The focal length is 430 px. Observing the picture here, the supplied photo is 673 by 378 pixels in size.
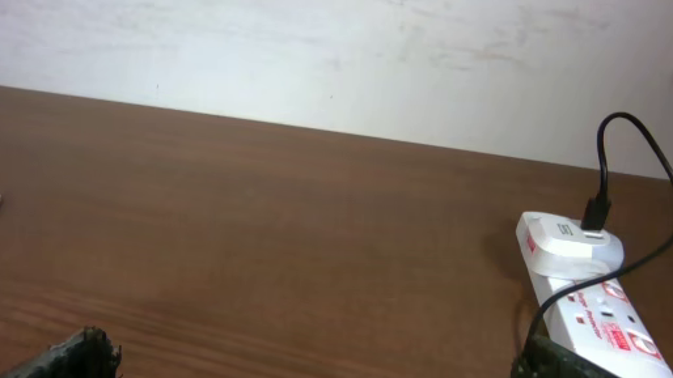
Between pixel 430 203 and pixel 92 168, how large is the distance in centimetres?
39.2

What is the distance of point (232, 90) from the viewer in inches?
24.95

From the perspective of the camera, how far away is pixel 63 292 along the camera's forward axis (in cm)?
31.5

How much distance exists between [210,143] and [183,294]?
28.5 centimetres

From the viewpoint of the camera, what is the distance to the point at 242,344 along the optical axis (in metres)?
0.293

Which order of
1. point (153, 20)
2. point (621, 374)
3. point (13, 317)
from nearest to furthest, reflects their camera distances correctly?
point (621, 374), point (13, 317), point (153, 20)

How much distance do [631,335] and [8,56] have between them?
86.3 cm

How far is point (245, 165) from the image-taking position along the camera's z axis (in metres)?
0.521

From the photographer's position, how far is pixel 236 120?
0.644 metres

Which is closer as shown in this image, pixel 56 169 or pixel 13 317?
pixel 13 317

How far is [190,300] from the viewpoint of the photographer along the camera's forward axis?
0.324 meters

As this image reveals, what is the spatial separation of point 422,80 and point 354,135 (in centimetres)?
12.3

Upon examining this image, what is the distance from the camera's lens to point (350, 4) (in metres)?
0.560

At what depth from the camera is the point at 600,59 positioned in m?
0.556

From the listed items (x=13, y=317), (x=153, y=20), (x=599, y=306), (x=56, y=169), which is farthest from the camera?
(x=153, y=20)

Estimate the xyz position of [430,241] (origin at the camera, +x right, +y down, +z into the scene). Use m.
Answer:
(0.092, 0.052, 0.425)

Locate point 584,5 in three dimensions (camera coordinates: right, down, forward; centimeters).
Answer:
(30.2, -22.4, 53.2)

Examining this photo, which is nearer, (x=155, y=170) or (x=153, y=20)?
(x=155, y=170)

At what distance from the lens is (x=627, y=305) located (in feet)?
1.094

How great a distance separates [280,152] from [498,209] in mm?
278

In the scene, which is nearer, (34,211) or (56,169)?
(34,211)

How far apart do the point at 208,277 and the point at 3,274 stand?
0.532ft

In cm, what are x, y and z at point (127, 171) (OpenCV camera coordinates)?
(-24.2, -2.0, 48.0)
